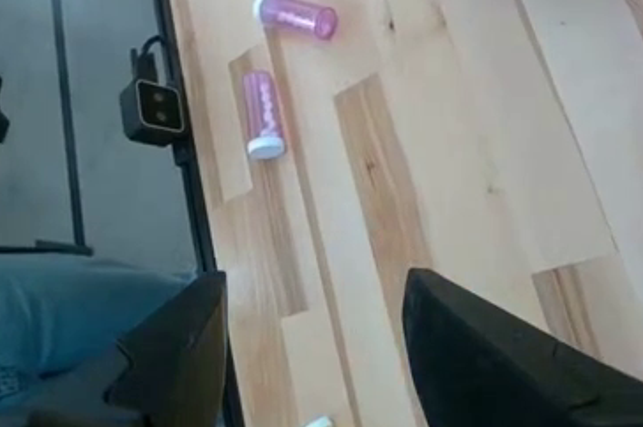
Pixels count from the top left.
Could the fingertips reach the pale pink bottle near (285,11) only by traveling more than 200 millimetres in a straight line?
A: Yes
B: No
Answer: A
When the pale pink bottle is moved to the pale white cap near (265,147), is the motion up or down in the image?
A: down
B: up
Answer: A
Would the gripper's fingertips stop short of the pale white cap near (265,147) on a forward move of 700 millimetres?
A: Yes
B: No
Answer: B
